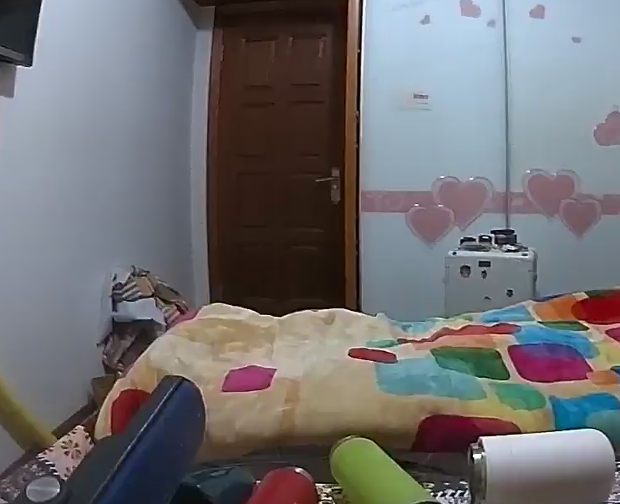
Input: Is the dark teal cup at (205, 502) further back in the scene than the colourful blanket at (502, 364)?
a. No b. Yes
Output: a
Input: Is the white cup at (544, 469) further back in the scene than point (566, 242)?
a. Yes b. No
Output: b
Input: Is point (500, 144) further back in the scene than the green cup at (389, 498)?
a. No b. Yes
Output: b
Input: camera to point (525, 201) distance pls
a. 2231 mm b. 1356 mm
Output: a
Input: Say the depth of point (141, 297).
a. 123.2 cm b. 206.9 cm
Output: b
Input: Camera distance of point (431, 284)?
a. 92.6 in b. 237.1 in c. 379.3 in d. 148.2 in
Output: a
